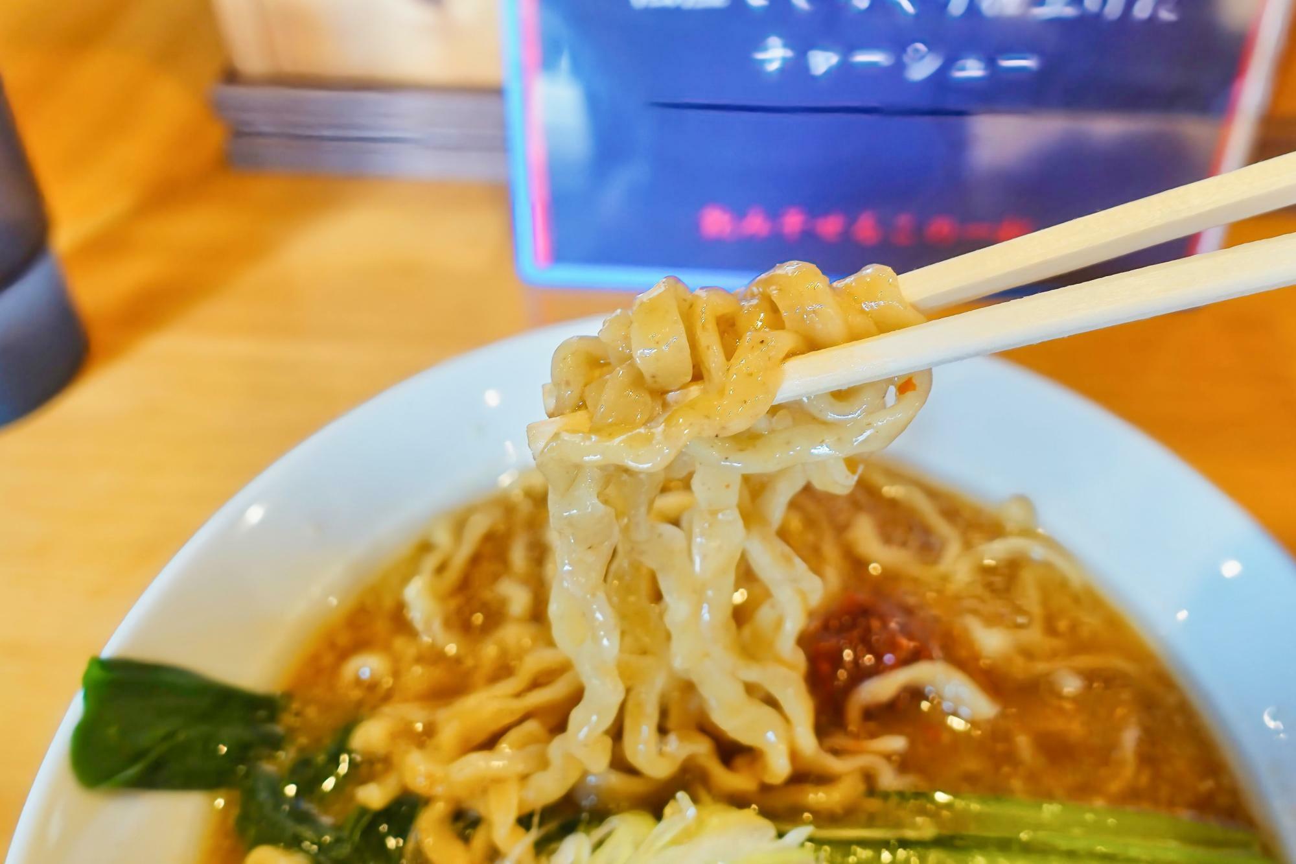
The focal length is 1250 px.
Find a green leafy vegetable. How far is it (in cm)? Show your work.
Position in the image: (167, 728)
Edge pixels: (76, 725), (281, 733)
Apparent span = √((281 − 76)² + (733 − 725)²) = 205 px
Actual span ≈ 3.7 cm
Depth = focal length × actual span / apparent span = 1250 × 3.7 / 205 = 22.6 cm
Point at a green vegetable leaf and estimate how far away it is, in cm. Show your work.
Position in the image: (1024, 831)
Edge pixels: (814, 831), (1257, 839)
Apparent span = √((1257 − 814)² + (839 − 831)²) = 443 px
Actual span ≈ 8.2 cm
Depth = focal length × actual span / apparent span = 1250 × 8.2 / 443 = 23.1 cm
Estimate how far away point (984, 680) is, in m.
0.256
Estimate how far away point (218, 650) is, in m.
0.236
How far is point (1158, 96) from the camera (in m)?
0.293
